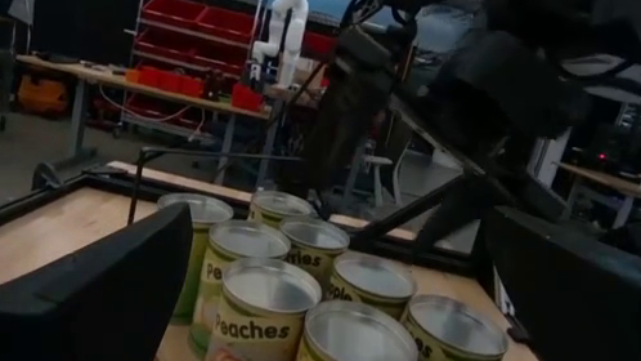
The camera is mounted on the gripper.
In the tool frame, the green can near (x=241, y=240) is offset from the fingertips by 68 mm left, 123 mm down and 196 mm forward.
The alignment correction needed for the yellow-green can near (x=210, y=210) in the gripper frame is 104 mm left and 122 mm down.
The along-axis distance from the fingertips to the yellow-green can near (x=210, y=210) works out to 246 mm.
